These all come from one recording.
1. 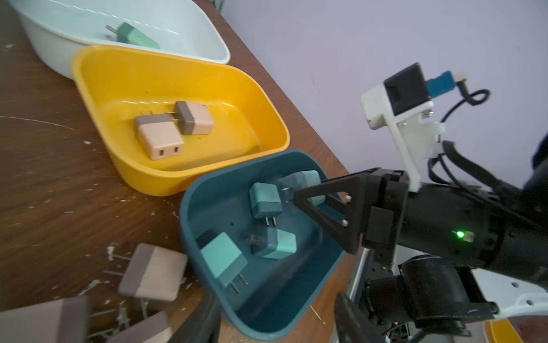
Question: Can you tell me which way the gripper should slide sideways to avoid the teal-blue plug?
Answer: right

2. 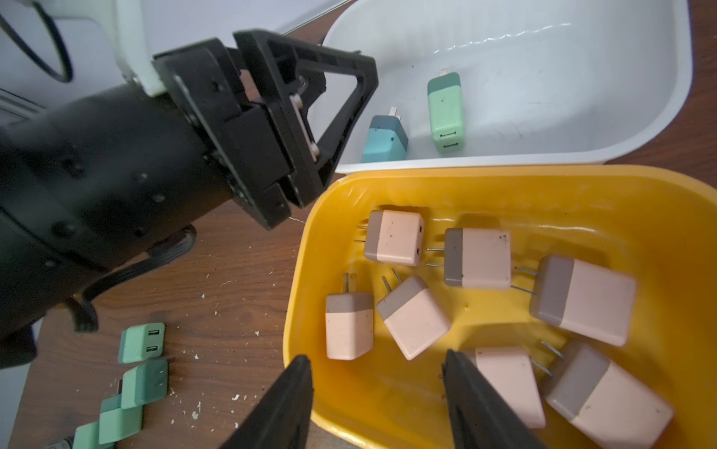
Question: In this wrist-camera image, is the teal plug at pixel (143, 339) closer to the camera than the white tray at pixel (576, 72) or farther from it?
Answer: farther

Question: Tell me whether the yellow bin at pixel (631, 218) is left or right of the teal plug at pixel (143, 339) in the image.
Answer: right

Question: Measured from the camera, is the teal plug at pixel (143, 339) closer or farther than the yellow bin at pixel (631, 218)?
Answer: farther

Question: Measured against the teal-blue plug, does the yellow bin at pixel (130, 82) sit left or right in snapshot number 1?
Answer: left

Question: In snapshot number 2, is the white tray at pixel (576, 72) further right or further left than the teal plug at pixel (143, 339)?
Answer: right

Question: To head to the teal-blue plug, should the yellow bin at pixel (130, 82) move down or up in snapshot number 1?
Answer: down

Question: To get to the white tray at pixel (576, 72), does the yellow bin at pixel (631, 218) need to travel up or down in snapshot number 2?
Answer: up

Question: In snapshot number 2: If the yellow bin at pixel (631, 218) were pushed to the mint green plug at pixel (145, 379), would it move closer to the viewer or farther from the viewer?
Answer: farther

